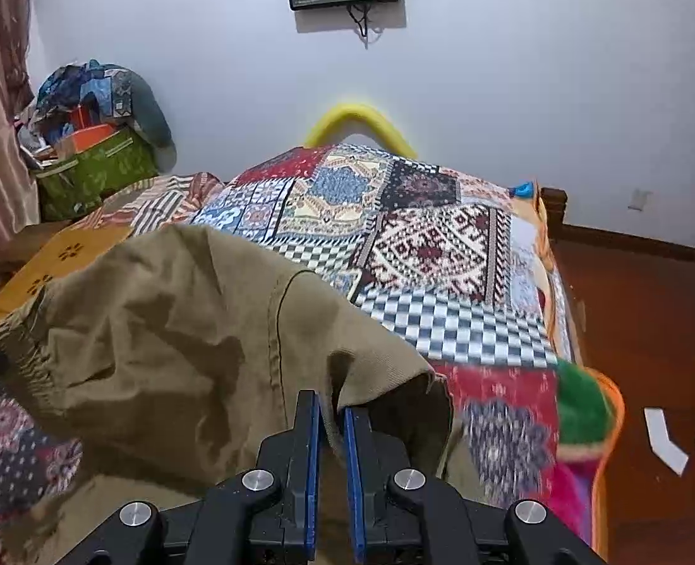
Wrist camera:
1. Along the viewing direction, how far away is the point at column 308, row 534 in m? Number only.
0.07
2. Can you tell if the point at column 553, row 462 is more than 0.7 m away from the camera? (Y/N)
N.
3. Does the camera see the point at column 189, row 231 from a shorter distance than the point at column 302, row 38? (Y/N)
Y.
4. How far is it from the point at column 59, row 38 over to the point at column 308, row 534 in m? Number only.
2.42
